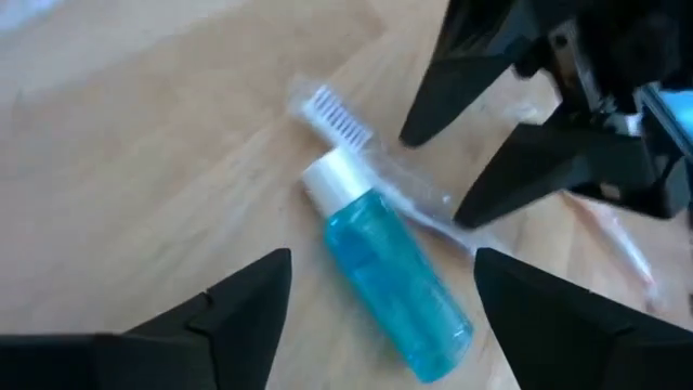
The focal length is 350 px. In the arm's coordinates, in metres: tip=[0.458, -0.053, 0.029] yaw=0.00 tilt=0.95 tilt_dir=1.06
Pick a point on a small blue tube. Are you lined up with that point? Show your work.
Small blue tube: pixel (395, 276)
Where the gripper would land if lowered vertically: (329, 277)
Gap right in the image ≈ 0.018 m
Gap up in the image ≈ -0.001 m
Image right, in the arm's axes = (cos(yaw), sin(yaw)) = (cos(0.00), sin(0.00)) = (1.000, 0.000)
Image up, in the arm's axes = (-sin(yaw), cos(yaw)) = (0.000, 1.000)
Move = gap right · image right + gap up · image up = 0.018 · (1.000, 0.000) + (-0.001) · (0.000, 1.000) = (0.018, -0.001) m
Goal = tip + move = (0.458, -0.053) + (0.018, -0.001) = (0.476, -0.054) m
Distance to move = √(0.018² + (-0.001)²) = 0.018 m
Lined up (within 0.02 m)? 0.018 < 0.02, so yes
